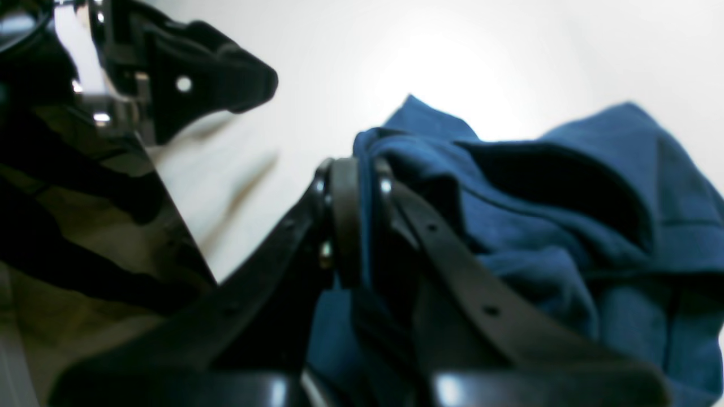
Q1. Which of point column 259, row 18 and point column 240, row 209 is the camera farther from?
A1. point column 259, row 18

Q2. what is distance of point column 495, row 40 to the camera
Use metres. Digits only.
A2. 0.26

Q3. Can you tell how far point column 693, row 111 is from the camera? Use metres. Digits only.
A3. 0.22

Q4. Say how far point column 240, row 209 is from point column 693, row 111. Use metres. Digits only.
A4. 0.34

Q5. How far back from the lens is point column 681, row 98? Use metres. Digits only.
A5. 0.22

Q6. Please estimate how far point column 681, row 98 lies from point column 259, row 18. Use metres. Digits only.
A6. 0.37

